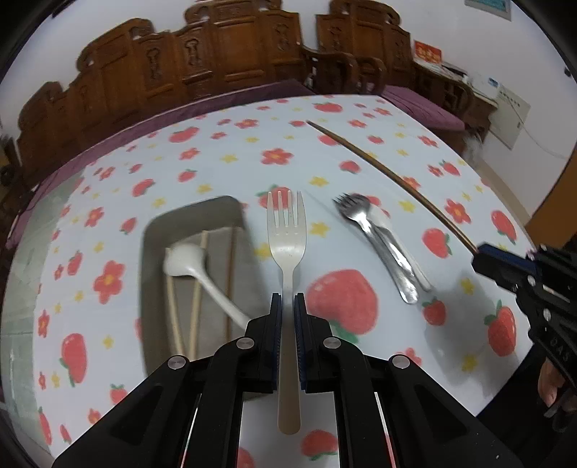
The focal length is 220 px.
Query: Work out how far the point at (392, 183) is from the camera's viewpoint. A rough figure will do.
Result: Close to 33 cm.
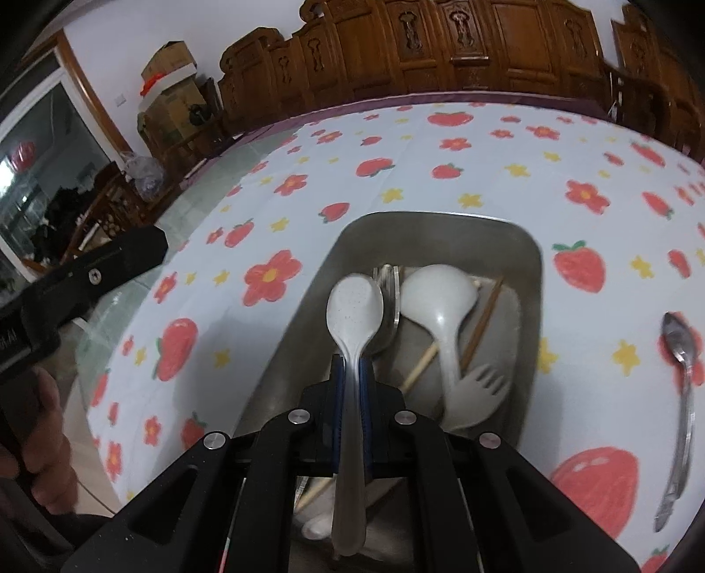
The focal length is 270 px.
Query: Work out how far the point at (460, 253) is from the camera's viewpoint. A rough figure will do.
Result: Close to 17 cm.
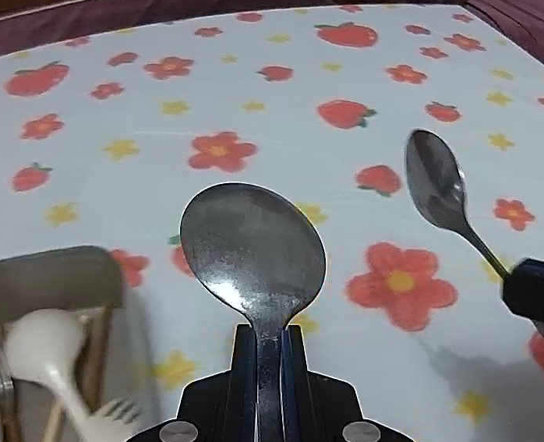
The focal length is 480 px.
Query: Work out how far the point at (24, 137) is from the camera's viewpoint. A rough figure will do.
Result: Close to 41 cm.
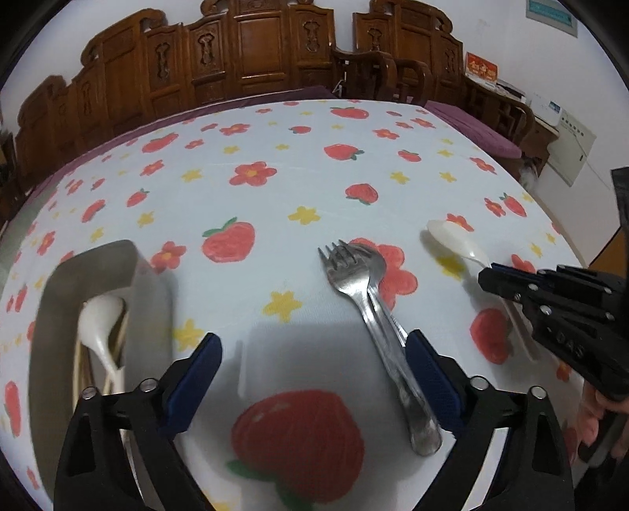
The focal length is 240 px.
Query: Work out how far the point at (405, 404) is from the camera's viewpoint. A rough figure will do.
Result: Close to 13 cm.
